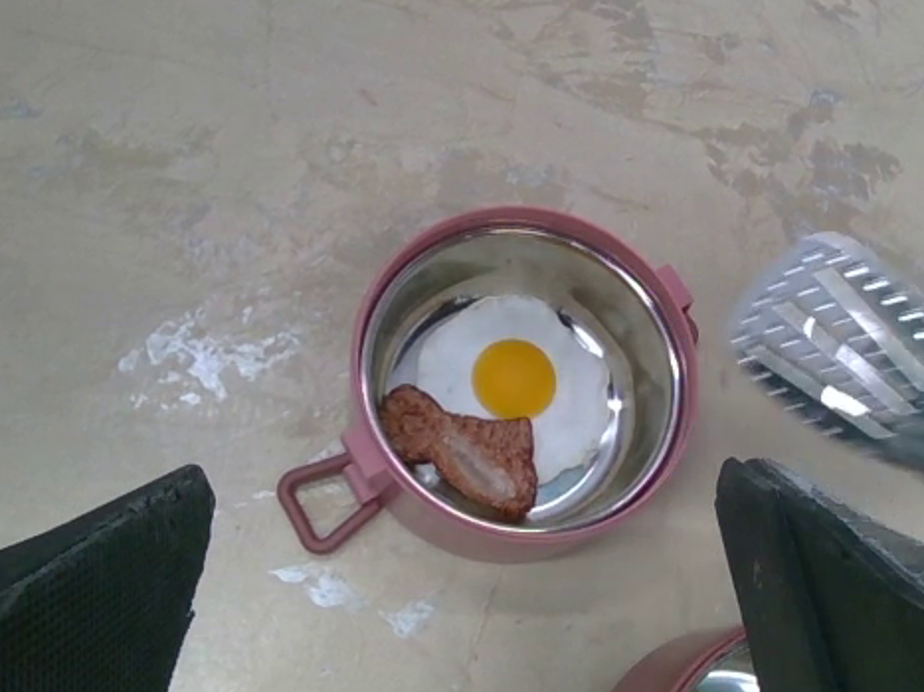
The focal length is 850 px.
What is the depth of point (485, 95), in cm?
47.3
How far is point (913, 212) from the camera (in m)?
0.503
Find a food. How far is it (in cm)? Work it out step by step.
Location: (479, 449)
Opposite edges: (388, 395), (536, 482)
Size in pixels = sqrt((536 - 388)^2 + (482 - 395)^2) = 172 px
Real size: about 7.6 cm
Depth = focal length * real size / size in pixels = 850 * 7.6 / 172 = 37.6 cm
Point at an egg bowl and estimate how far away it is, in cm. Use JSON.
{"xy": [509, 252], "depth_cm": 39.0}
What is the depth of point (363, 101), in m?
0.456
